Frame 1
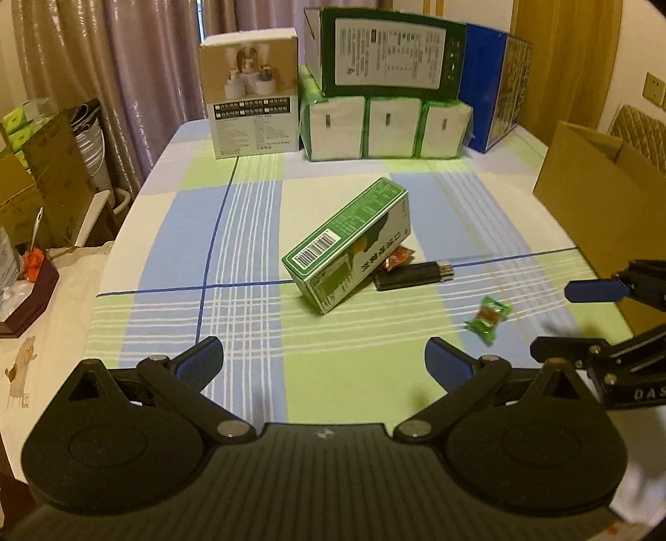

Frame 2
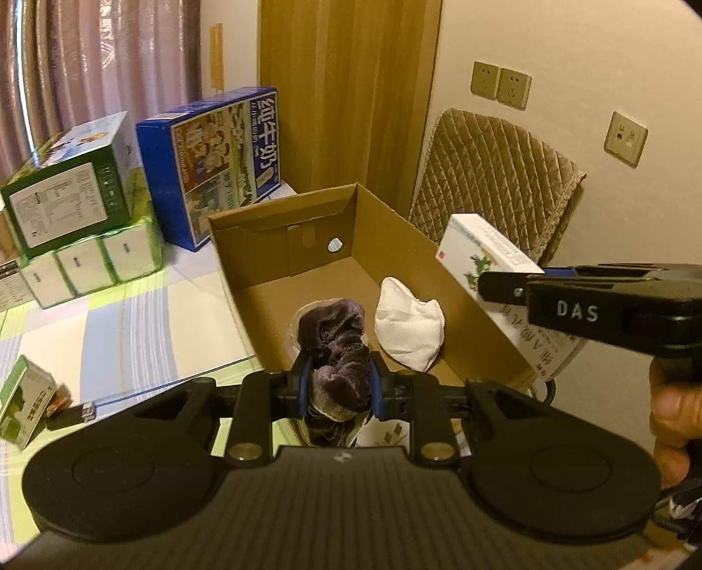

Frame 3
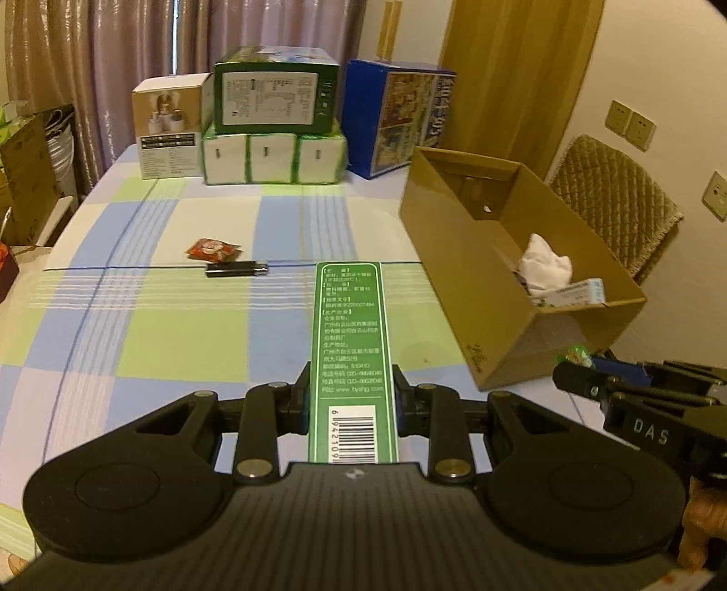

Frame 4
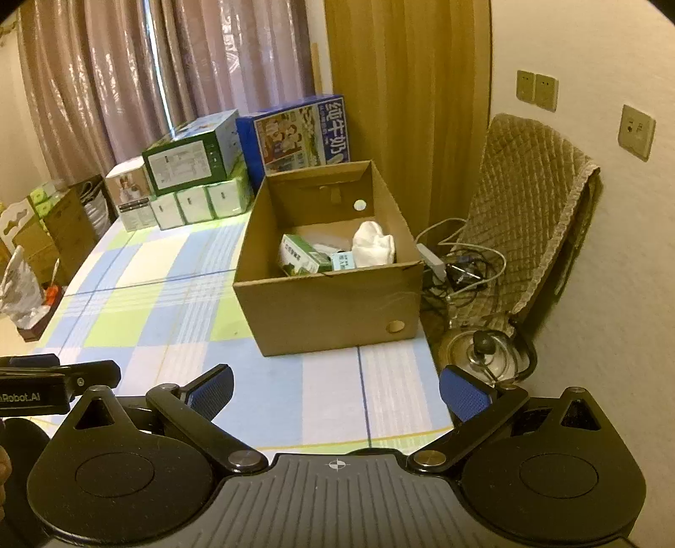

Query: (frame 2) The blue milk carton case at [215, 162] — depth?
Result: ~49.1 centimetres
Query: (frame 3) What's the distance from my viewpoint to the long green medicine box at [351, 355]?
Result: ~12.2 centimetres
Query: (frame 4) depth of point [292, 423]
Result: ~34.5 centimetres
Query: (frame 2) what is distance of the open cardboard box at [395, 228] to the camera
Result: ~39.9 centimetres
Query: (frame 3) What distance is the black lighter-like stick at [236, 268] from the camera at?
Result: ~41.7 centimetres
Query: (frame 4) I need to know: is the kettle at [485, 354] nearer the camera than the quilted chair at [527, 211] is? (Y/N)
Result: Y
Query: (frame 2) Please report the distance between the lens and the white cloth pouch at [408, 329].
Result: ~35.5 centimetres
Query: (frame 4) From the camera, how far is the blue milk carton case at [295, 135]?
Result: ~70.1 centimetres
